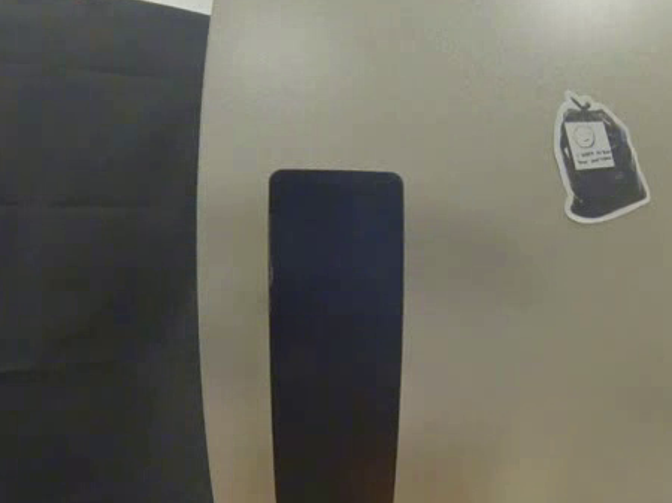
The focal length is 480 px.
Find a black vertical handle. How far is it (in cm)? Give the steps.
Position in the image: (332, 208)
Edges: (272, 398), (399, 398)
Size in pixels = 399 - 272 = 127 px
Physical size ~ 2.8 cm
Distance from the camera = focal length * physical size / size in pixels = 480 * 2.8 / 127 = 10.6 cm
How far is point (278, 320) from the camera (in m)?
0.10
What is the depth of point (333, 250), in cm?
10.1
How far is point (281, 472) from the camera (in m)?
0.10
